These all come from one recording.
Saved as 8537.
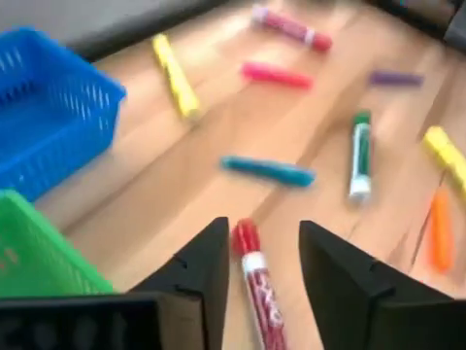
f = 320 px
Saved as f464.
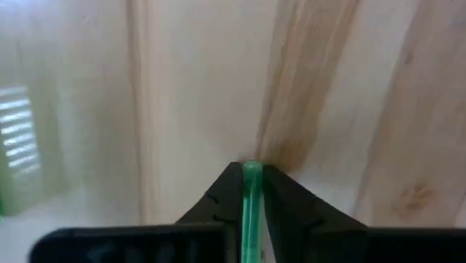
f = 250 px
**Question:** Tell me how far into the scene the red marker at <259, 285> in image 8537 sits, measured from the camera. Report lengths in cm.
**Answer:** 21.3cm

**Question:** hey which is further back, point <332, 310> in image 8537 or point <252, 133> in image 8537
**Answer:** point <252, 133> in image 8537

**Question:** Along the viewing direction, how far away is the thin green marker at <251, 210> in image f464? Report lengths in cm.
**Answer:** 11.0cm

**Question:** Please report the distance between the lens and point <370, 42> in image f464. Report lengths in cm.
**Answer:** 8.7cm

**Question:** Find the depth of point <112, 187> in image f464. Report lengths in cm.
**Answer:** 13.2cm

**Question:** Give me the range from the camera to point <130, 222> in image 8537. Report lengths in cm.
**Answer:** 23.5cm

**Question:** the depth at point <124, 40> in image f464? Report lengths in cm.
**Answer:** 10.2cm

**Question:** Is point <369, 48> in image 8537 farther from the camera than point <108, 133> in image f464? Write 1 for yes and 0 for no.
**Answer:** 1

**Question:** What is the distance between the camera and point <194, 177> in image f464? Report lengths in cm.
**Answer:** 12.0cm

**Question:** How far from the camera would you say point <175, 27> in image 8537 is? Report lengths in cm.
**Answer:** 39.9cm

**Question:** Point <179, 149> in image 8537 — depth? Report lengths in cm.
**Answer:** 28.5cm

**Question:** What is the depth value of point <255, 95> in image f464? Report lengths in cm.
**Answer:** 10.1cm

